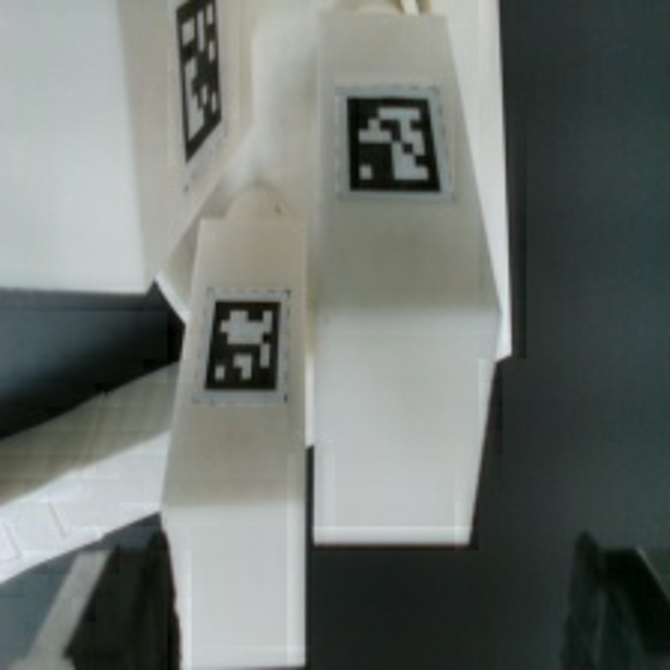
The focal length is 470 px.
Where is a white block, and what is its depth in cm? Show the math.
Location: (234, 498)
Edge pixels: (174, 429), (303, 429)
Apparent span = 303 - 174 = 129 px
Physical span ≈ 3.3 cm
Distance = focal length · physical span / apparent span = 470 · 3.3 / 129 = 12.0 cm
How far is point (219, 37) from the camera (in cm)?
11.6
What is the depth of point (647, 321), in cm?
21.4
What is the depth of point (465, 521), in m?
0.099
